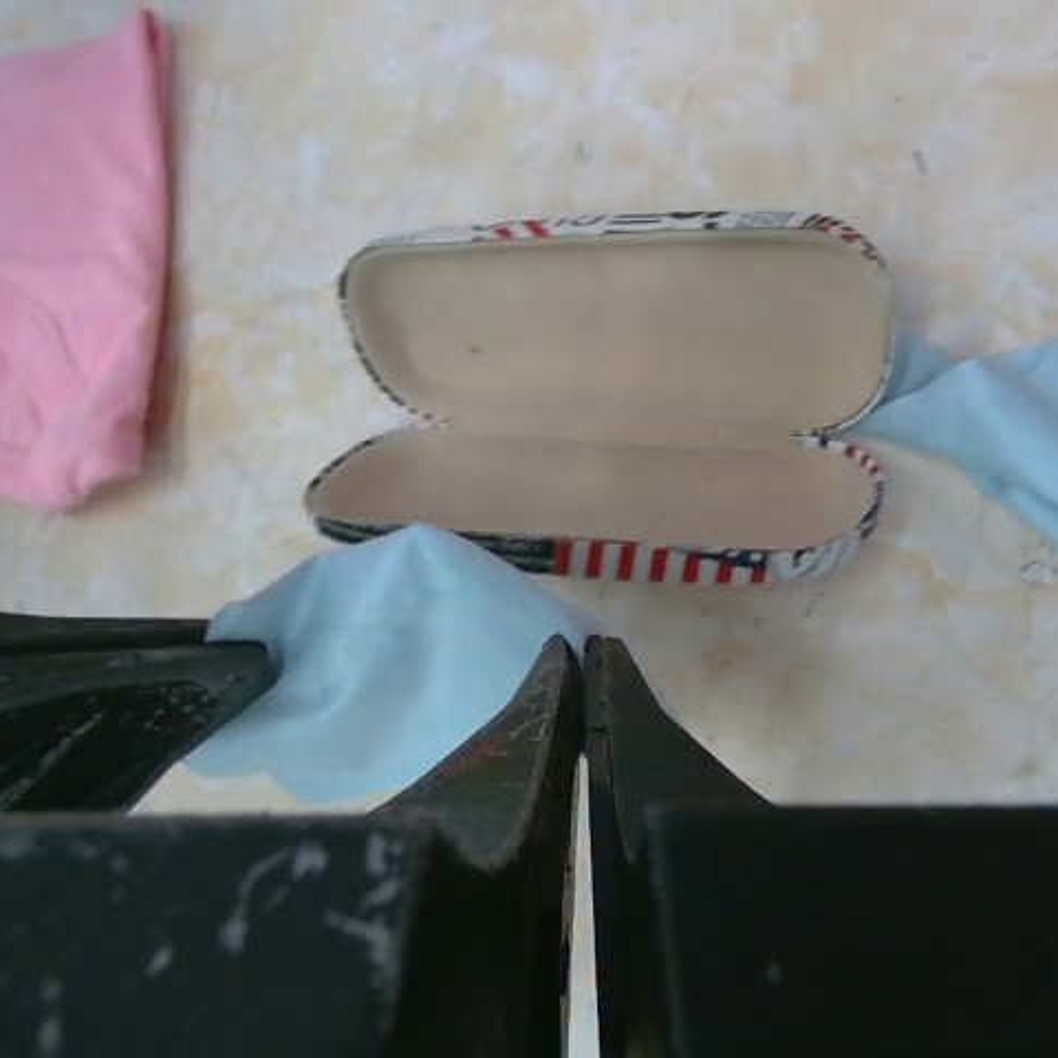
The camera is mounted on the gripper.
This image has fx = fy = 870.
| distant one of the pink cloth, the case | the pink cloth |
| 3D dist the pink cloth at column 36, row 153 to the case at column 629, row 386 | 26.8 centimetres |
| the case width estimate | 9.2 centimetres |
